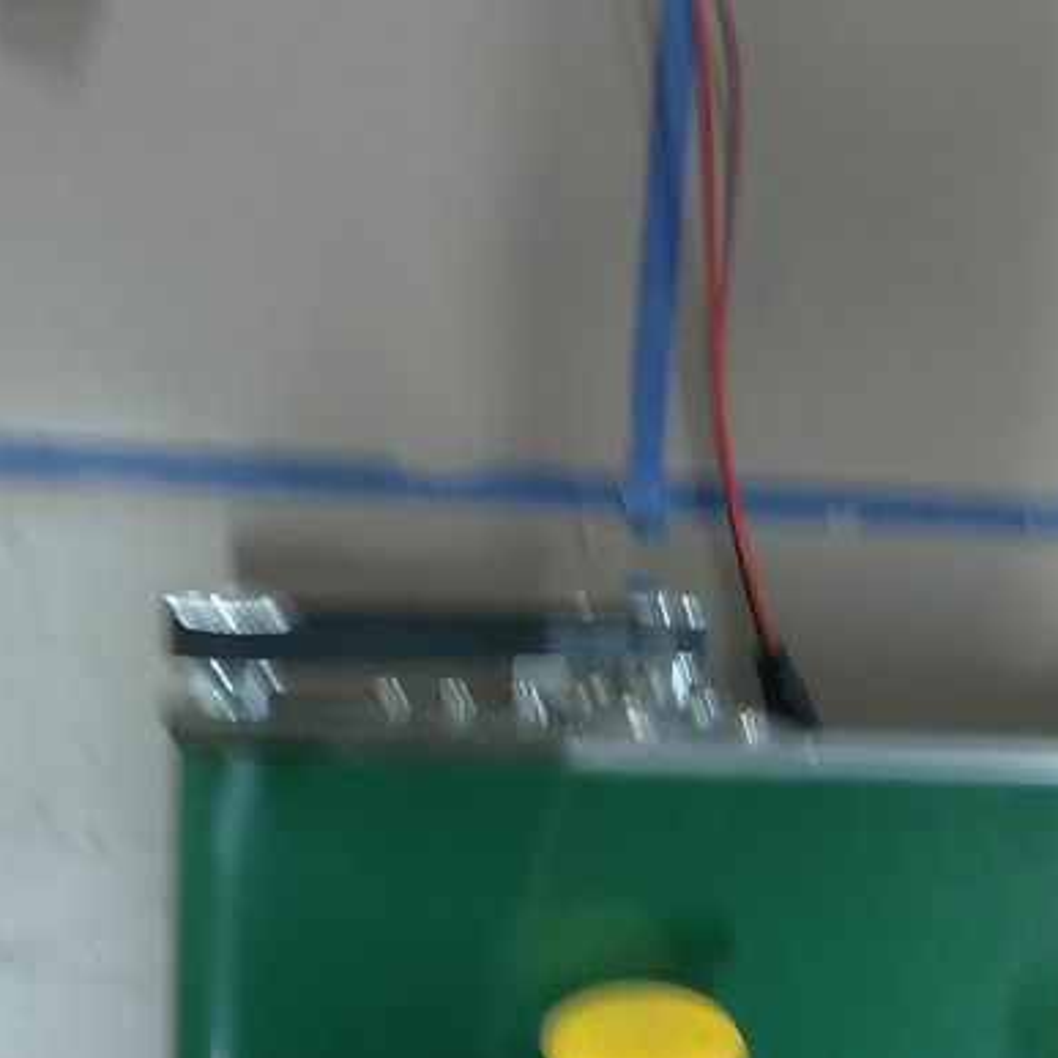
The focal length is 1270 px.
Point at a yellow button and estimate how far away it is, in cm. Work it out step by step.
Position in the image: (635, 1045)
Endpoints: (542, 1047), (744, 1047)
Span in the image = 744 − 542 = 202 px
Physical span ≈ 4.3 cm
Depth = focal length × physical span / span in the image = 1270 × 4.3 / 202 = 27.0 cm
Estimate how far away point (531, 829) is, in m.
0.26
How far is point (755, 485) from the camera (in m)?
0.33
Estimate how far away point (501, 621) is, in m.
0.27
